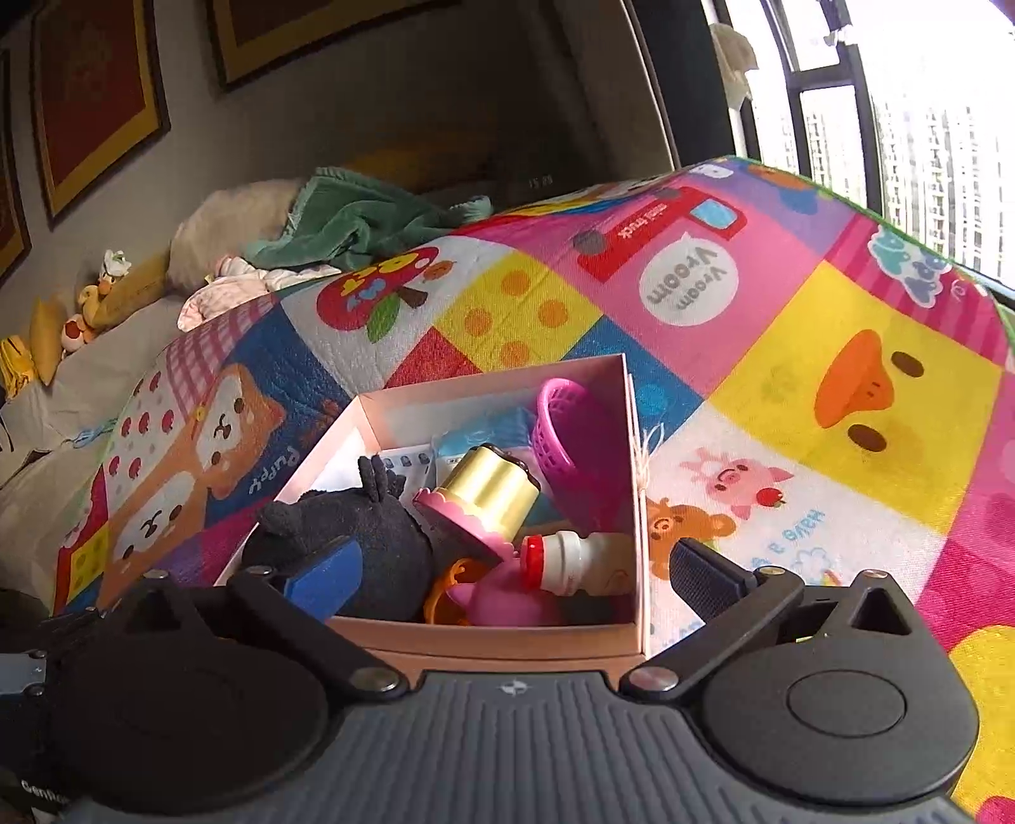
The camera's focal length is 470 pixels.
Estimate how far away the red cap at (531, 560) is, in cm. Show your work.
Actual span ≈ 2.1 cm
Edges: (531, 535), (531, 589)
Span in pixels = 589 - 535 = 54 px
Distance from the camera = focal length × actual span / span in pixels = 470 × 2.1 / 54 = 18.3 cm
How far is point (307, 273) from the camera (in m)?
0.789
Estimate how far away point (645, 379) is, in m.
0.333
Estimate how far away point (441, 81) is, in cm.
91.4
